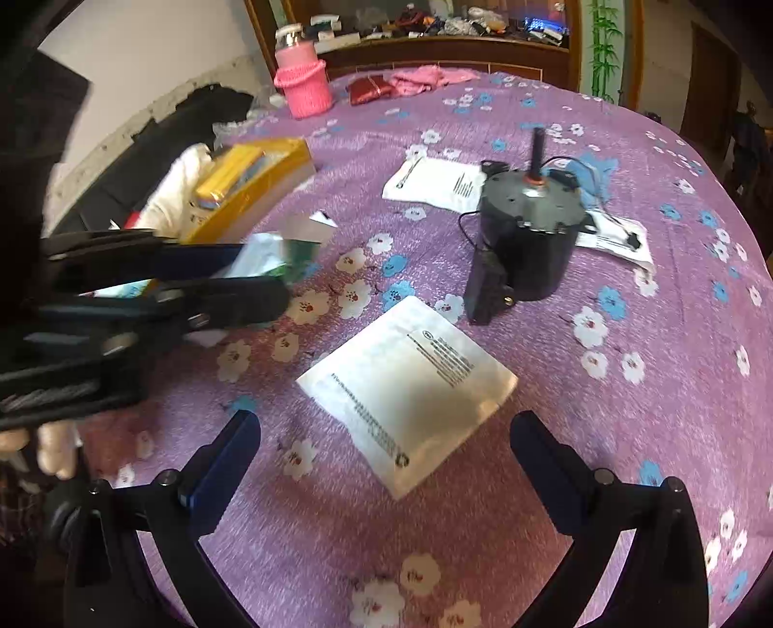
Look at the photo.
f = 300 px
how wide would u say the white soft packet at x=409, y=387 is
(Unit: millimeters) 75 mm
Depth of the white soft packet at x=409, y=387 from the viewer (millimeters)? 137 mm
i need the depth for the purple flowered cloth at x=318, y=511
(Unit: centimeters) 11.3 cm
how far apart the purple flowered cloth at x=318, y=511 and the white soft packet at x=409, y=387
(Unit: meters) 0.073 m
